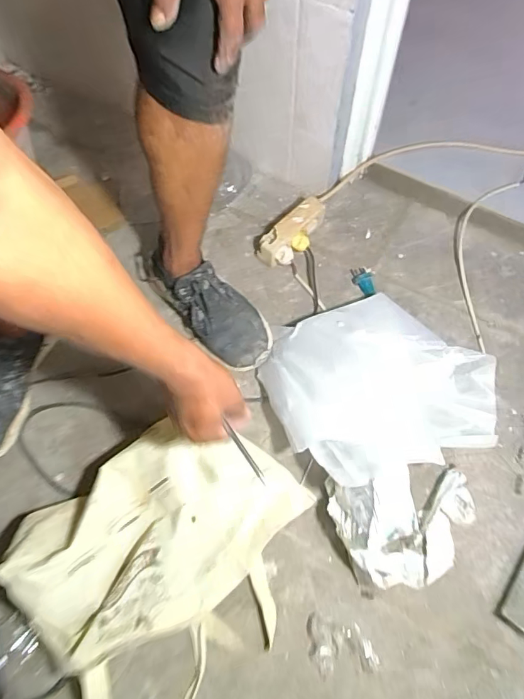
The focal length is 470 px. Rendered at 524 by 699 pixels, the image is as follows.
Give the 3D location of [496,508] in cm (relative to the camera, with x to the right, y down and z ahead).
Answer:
(34.5, 23.4, 69.3)

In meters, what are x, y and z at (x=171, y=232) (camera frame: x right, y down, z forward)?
(-0.138, -0.180, 0.721)

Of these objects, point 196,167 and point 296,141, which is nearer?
point 196,167

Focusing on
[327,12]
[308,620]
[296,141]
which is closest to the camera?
[308,620]

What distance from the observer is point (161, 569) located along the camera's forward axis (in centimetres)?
59.1

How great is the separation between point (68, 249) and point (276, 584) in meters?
0.525

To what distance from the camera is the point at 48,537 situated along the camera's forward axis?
582 millimetres

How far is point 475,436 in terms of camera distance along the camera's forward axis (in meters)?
0.722

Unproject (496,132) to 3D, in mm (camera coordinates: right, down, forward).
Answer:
(751, -693, 1505)

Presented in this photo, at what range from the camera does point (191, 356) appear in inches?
17.65

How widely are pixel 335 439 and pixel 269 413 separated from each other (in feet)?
0.428

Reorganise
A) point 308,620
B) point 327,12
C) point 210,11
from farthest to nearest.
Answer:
point 327,12, point 308,620, point 210,11

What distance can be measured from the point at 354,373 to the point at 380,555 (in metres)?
0.253

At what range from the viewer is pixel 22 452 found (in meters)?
0.725

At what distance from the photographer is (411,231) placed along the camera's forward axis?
94.5 centimetres

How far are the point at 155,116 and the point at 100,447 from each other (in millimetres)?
480

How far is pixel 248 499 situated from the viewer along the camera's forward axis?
669 mm

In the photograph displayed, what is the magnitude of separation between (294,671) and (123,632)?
219 mm

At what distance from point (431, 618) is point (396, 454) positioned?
0.215 m

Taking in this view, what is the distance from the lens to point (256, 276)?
2.960ft

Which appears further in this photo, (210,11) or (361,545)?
(361,545)

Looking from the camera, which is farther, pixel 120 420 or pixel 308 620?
pixel 120 420

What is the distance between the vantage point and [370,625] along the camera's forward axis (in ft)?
2.021
